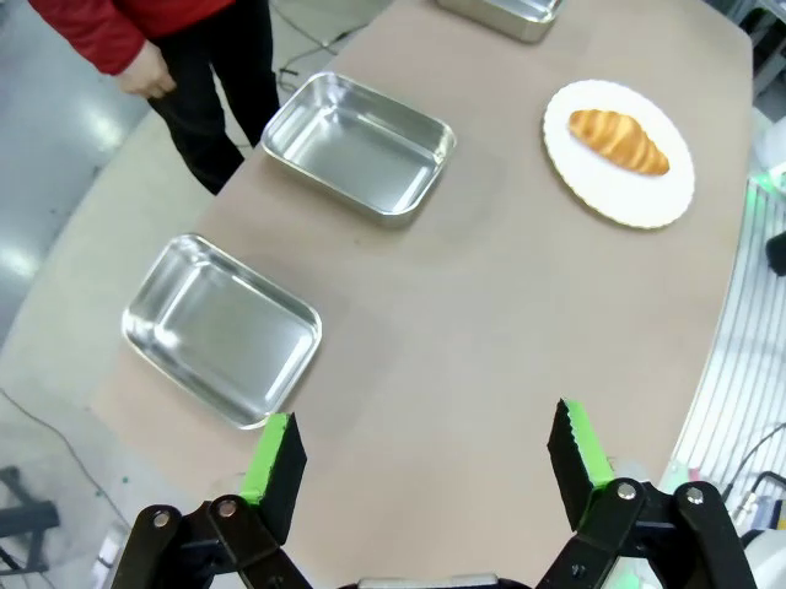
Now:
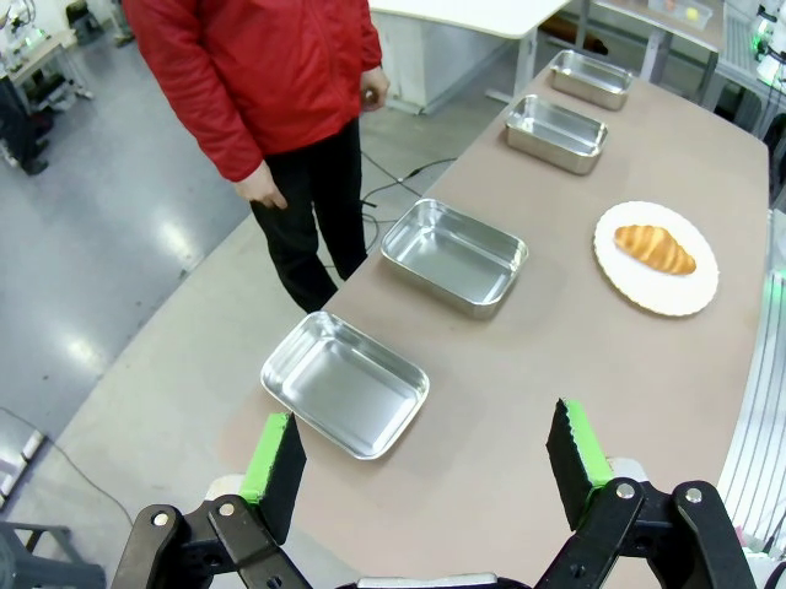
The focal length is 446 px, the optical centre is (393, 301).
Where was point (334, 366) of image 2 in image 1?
[214, 298]
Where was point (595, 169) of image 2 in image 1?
[546, 38]
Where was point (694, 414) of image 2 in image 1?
[659, 351]
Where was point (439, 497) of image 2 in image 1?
[347, 459]
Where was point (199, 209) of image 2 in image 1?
[109, 99]
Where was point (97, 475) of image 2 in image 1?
[34, 404]
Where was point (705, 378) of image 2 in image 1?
[674, 307]
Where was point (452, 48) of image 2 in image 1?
out of view
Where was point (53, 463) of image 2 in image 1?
out of view
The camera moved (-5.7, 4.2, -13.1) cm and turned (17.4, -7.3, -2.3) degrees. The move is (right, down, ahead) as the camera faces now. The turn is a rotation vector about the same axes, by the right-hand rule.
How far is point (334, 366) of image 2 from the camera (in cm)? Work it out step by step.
In image 1: (214, 298)
Lens distortion: too large to triangulate
Depth by eye ≈ 57.1 cm
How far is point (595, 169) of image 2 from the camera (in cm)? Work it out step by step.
In image 1: (546, 38)
Lens distortion: too large to triangulate
Depth by eye ≈ 74.0 cm
